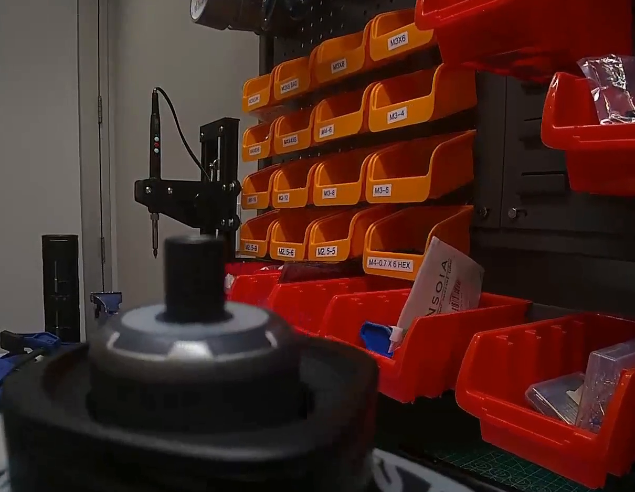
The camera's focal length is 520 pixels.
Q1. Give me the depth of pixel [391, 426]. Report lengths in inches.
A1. Approx. 21.9 in

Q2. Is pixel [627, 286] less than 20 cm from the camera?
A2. Nope

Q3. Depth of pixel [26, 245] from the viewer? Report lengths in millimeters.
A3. Approx. 2082 mm

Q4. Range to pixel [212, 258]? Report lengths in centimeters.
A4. Approx. 8.3 cm

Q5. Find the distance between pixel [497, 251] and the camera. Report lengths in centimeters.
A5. Approx. 55.2 cm

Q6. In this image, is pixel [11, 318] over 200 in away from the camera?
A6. Nope

